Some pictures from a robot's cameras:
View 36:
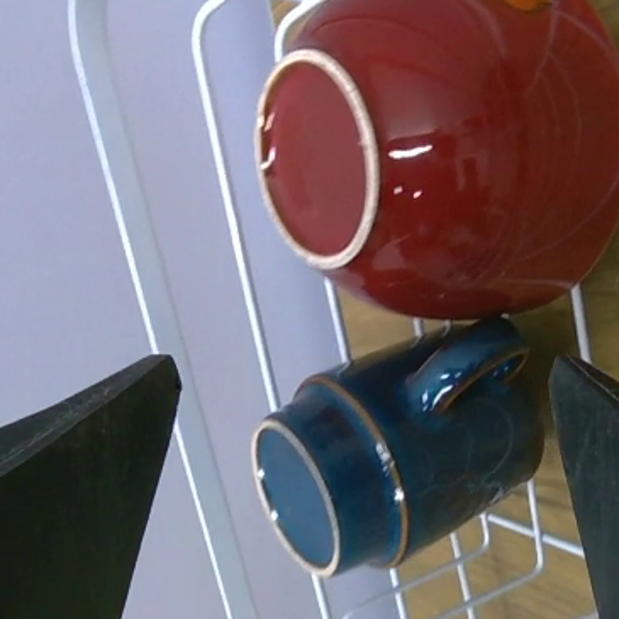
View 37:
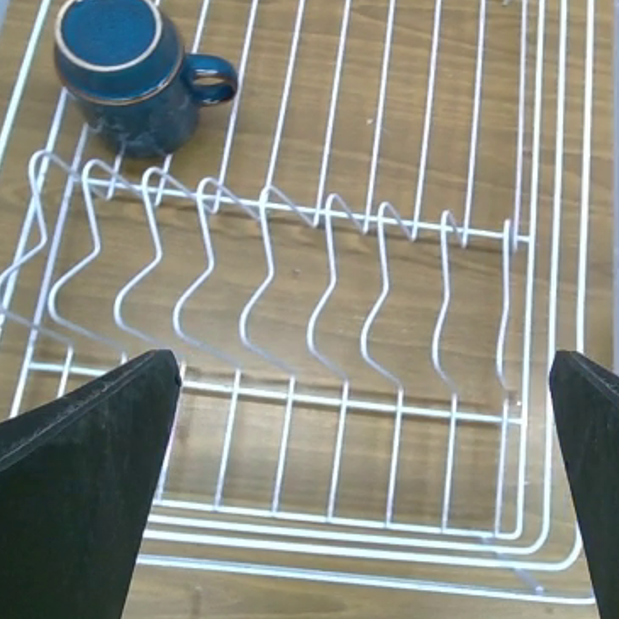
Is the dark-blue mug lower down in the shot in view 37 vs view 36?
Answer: no
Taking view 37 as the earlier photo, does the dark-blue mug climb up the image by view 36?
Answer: no
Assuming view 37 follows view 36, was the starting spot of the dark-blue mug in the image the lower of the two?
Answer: yes
